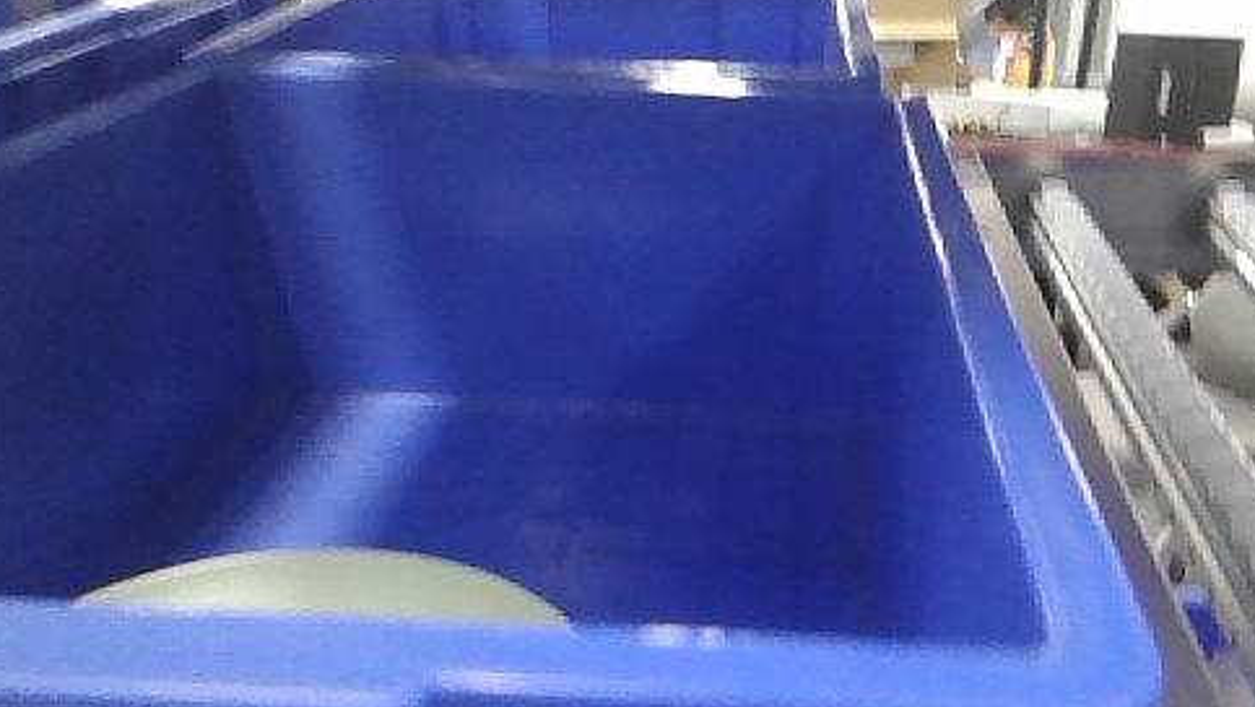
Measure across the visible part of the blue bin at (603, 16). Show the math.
Actual span ≈ 32.9 cm
Edge pixels: (307, 3), (868, 29)
Apparent span = √((868 − 307)² + (29 − 3)²) = 562 px
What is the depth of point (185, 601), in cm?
42.4
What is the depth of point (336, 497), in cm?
57.1
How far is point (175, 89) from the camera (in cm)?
56.4
